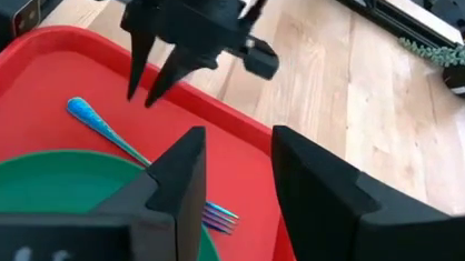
Query: According to the camera on the gripper, do we move up or down to point at the fork? Answer in JSON.
Result: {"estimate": "down"}
Query: how far is the hand from the tray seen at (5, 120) at the finger tips
Use centimetres. Answer in JSON.
Result: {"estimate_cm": 29.2}
Query: how far till the fingertips are even with the fork
Use centimetres. Answer in JSON.
Result: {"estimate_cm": 18.8}
